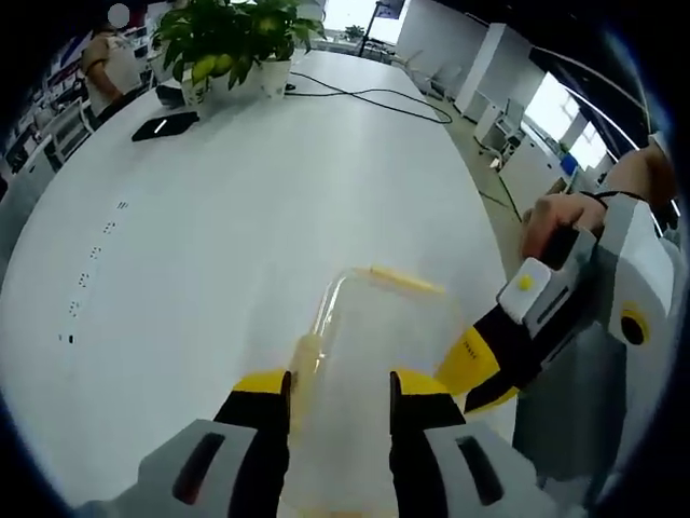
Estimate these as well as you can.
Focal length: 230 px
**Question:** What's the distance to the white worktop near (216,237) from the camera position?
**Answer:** 220 millimetres

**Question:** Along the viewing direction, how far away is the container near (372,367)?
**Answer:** 191 millimetres

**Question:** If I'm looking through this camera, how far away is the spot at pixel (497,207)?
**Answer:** 1885 millimetres

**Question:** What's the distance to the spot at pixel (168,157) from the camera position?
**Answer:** 271 millimetres

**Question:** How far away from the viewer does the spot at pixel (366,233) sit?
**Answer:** 262 millimetres

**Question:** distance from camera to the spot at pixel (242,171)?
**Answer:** 276 millimetres

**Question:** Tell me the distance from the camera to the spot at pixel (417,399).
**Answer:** 73 millimetres

